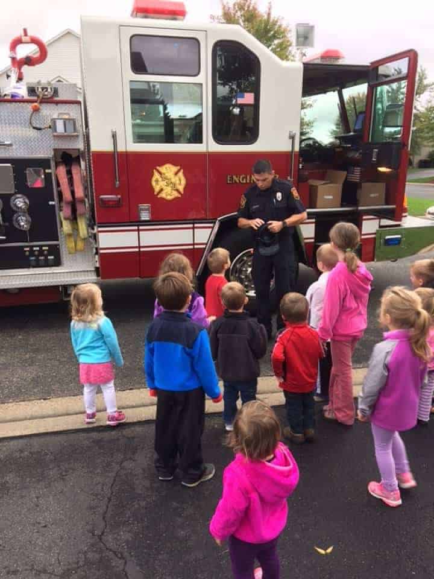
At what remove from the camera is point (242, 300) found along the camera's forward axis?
2.99m

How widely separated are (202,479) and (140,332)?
8.34ft

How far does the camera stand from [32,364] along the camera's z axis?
4504 millimetres

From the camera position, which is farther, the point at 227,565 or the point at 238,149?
the point at 238,149

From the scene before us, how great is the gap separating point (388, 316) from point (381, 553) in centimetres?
116

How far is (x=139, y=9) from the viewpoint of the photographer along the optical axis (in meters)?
4.85

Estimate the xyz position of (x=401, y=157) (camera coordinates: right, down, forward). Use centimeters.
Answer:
(214, -153, 571)

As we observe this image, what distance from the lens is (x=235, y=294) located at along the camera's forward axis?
9.73 ft

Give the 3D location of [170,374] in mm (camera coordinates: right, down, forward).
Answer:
(-253, 469, 2697)

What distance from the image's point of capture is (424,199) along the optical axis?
18.3m

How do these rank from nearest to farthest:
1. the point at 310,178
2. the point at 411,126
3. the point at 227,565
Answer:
the point at 227,565, the point at 411,126, the point at 310,178

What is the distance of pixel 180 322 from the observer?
8.71ft

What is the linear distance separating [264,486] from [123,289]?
17.6 feet

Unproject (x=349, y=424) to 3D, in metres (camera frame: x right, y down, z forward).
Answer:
(0.94, 0.96, 3.50)

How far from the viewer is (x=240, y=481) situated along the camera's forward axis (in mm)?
1763

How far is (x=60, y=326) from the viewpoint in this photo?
5453mm

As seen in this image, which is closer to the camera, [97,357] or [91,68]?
[97,357]

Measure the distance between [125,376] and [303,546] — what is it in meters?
2.29

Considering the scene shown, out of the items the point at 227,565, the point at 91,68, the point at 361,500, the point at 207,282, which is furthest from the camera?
the point at 91,68

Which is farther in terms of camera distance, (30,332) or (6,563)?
(30,332)

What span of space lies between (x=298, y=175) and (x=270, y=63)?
1257 millimetres

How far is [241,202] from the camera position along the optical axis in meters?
4.79

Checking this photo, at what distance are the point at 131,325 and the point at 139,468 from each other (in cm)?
254
